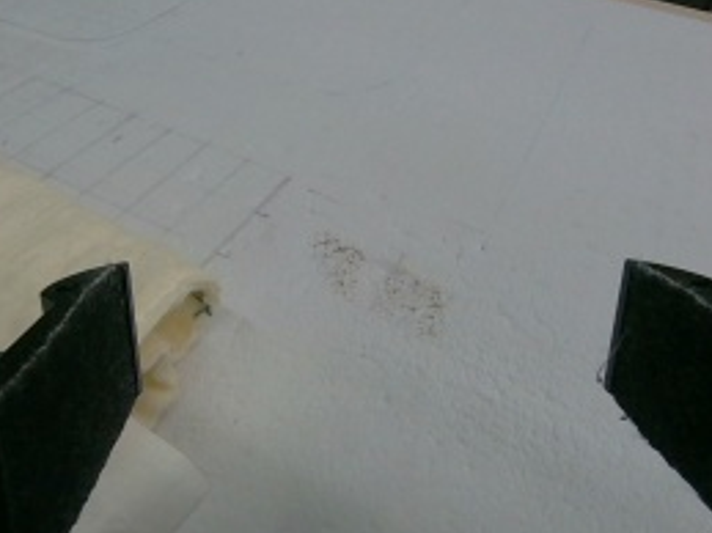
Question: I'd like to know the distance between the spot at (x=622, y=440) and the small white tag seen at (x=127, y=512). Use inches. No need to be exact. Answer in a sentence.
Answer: The 3D distance between the spot at (x=622, y=440) and the small white tag seen at (x=127, y=512) comes to 5in.

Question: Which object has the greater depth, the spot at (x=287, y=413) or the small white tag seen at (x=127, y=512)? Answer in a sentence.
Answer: Comparing the spot at (x=287, y=413) with the small white tag seen at (x=127, y=512), the object at greater depth is the spot at (x=287, y=413).

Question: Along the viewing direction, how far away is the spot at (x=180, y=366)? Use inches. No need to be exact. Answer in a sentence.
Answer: The spot at (x=180, y=366) lies at roughly 6in from the camera.

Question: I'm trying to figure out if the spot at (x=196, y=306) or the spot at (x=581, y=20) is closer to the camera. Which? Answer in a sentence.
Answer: When the spot at (x=196, y=306) and the spot at (x=581, y=20) are compared by distance to the camera, the closer is the spot at (x=196, y=306).

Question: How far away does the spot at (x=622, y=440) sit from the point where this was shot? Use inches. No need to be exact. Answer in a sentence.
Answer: Measured from the camera, the spot at (x=622, y=440) is 6in away.

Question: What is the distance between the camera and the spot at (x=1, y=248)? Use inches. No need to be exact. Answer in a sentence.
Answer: The camera is separated from the spot at (x=1, y=248) by 6in.

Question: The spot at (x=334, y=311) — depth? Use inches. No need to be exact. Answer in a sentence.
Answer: In this image, the depth of the spot at (x=334, y=311) is roughly 7in.

